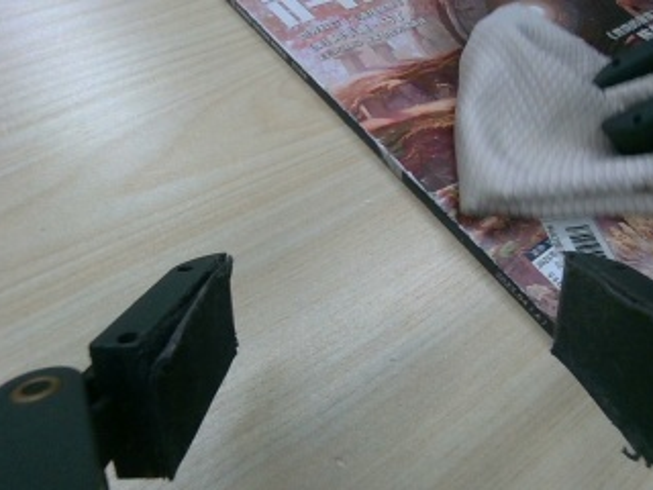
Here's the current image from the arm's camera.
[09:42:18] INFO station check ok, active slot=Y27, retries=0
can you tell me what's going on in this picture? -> an open black gripper is over a light wood table, while a whitish ribbed cloth with black fingers at its edge rests on a colorful magazine.
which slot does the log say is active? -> Y27
Distance from the spot at pixel <247, 395> to the spot at pixel <619, 348> in millimetres? -> 92 millimeters
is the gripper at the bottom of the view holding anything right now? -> no, its jaws are open and empty
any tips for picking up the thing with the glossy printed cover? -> slide it to the table's edge so you can grip it by its thin side without creasing the cover.
Which is the more faraway one, the cloth at <529, 131> or the spot at pixel <247, 395>? -> the cloth at <529, 131>
